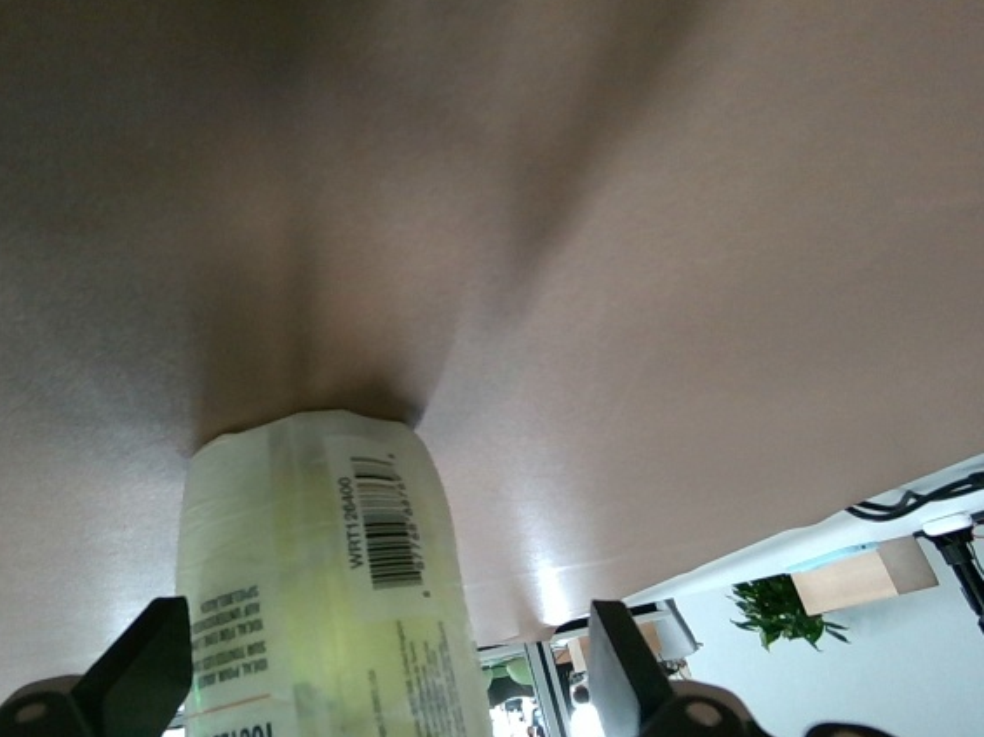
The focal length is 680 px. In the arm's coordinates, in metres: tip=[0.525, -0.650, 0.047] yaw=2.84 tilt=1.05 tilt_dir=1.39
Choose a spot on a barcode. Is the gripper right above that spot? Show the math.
Barcode: at (387, 521)
Going straight down, the gripper lands at: (351, 432)
Offset right in the image ≈ 0.006 m
Offset up in the image ≈ 0.020 m (as if seen from straight overhead; perspective puts the point's pixel below the landing spot)
Image right, in the arm's axes = (cos(yaw), sin(yaw)) = (cos(2.84), sin(2.84)) = (-0.955, 0.297)
Image up, in the arm's axes = (-sin(yaw), cos(yaw)) = (-0.297, -0.955)
Move = offset right × image right + offset up × image up = 0.006 × (-0.955, 0.297) + 0.020 × (-0.297, -0.955) = (-0.012, -0.017) m
New position = tip + move = (0.525, -0.650) + (-0.012, -0.017) = (0.513, -0.667) m
Length of the move = √((-0.012)² + (-0.017)²) = 0.021 m
Lined up (within 0.02 m)? 0.021 ≥ 0.02, so no
